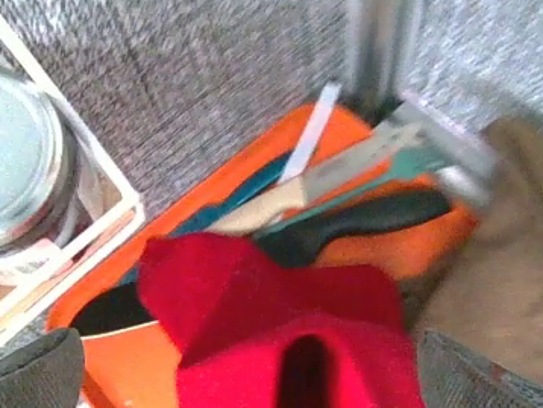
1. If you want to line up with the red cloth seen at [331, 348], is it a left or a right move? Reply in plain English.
In this image, the red cloth seen at [331, 348] sits on the gripper's right.
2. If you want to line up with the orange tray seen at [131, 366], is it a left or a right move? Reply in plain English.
In this image, the orange tray seen at [131, 366] sits on the gripper's left.
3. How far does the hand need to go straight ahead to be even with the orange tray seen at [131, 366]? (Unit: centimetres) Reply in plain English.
Looking down the gripper's axis, the fingertips are behind the orange tray seen at [131, 366] by 14.8 centimetres.
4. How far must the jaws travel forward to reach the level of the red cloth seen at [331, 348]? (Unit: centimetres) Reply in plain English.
Measured along the approach axis, the fingertips are short of the red cloth seen at [331, 348] by 10.2 centimetres.
